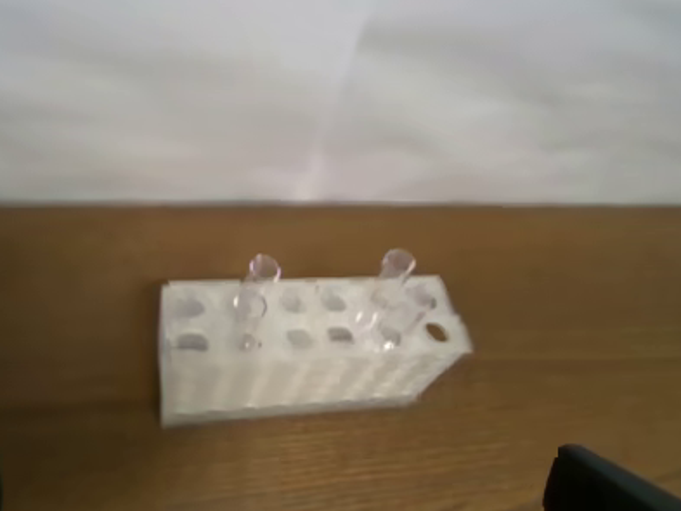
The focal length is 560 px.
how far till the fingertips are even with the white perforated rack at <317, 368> About 20.7 cm along the axis.
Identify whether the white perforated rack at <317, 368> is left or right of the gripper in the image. My answer: right.
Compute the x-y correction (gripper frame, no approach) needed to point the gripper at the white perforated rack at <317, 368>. Go 1.6 cm right and 12.9 cm down.
